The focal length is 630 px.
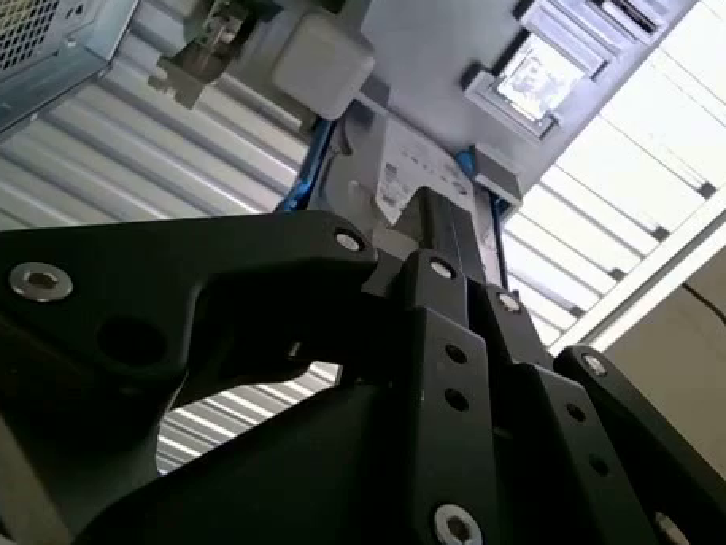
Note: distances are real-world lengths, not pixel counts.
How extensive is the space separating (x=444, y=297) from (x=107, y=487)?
0.062 metres

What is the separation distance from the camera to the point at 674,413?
162.3 cm

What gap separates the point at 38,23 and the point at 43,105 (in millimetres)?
38

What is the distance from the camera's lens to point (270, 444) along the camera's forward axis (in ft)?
0.232

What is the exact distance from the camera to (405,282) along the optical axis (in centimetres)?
11.4

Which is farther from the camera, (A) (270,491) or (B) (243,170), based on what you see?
(B) (243,170)

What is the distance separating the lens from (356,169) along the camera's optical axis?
0.928 feet

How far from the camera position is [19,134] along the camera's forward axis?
1.290 ft

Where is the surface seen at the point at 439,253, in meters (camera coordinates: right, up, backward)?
(0.016, 0.004, -0.128)

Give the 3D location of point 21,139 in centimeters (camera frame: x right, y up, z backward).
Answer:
(-20.8, 8.2, -39.4)

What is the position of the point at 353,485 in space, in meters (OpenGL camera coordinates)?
(-0.001, -0.023, -0.070)

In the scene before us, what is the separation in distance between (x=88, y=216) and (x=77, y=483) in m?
0.393

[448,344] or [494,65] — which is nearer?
[448,344]

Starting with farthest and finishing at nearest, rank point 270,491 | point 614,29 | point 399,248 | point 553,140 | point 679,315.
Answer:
point 679,315
point 553,140
point 614,29
point 399,248
point 270,491

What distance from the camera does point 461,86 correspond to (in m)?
0.347

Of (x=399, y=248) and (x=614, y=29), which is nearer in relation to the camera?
(x=399, y=248)

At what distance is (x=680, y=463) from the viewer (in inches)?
3.62

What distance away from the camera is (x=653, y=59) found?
0.335 m

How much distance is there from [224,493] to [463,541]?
2.3 cm

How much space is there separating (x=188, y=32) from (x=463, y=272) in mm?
283

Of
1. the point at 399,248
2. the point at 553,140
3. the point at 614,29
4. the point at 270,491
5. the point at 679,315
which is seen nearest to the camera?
the point at 270,491

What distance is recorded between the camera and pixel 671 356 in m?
1.510

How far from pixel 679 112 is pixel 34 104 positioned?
1.116 feet
